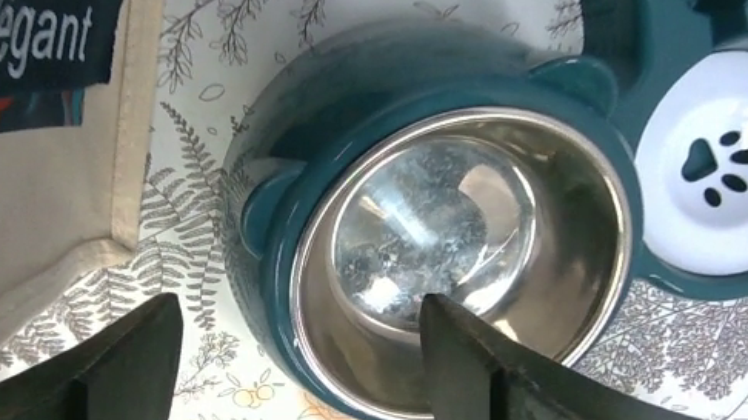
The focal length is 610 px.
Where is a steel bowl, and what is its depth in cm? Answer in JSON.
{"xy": [493, 208], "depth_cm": 22.2}
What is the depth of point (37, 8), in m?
0.153
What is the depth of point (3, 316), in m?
0.159
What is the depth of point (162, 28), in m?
0.233
